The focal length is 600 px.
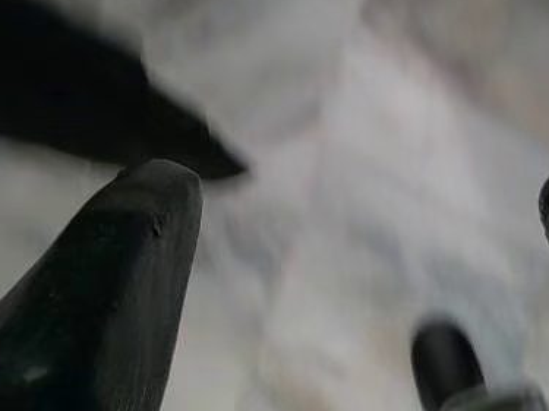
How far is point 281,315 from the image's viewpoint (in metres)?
0.677

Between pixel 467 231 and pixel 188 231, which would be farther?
pixel 467 231

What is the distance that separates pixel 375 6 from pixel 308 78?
125mm

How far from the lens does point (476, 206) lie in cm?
65.2

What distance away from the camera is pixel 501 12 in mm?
680

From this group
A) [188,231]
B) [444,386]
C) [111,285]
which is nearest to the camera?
[111,285]

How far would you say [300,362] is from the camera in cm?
66.6

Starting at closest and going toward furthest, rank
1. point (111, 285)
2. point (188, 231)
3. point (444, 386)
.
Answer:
point (111, 285)
point (188, 231)
point (444, 386)

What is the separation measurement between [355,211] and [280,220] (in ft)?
0.283

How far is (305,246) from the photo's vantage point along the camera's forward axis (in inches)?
26.84

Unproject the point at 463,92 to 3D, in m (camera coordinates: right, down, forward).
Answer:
(0.221, -0.131, 0.673)

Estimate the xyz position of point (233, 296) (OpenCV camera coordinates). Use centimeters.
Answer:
(-4.4, 10.2, 69.0)

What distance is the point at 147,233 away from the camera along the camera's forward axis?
0.236 ft

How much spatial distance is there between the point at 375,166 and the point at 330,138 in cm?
6.3

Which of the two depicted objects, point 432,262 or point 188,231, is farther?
point 432,262

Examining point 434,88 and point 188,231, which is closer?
point 188,231

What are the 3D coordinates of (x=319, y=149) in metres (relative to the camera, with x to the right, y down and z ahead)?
(0.054, -0.065, 0.696)

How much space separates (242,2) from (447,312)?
18.26 inches

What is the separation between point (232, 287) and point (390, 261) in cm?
18.0

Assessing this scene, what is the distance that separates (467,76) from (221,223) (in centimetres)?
33.5

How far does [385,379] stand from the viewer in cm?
64.7

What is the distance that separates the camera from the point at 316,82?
71.3cm

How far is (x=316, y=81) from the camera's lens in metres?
0.713
